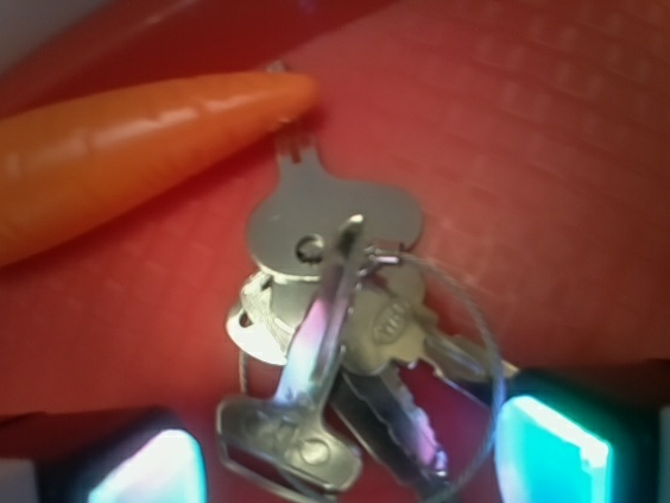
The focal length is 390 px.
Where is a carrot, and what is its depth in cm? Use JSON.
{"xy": [118, 140], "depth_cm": 6.8}
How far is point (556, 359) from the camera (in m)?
0.072
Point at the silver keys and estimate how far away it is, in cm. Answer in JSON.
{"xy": [343, 356], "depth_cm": 7.4}
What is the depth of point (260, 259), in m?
0.078
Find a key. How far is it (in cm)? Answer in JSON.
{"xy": [326, 232], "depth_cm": 7.7}
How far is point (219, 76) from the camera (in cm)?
7.1
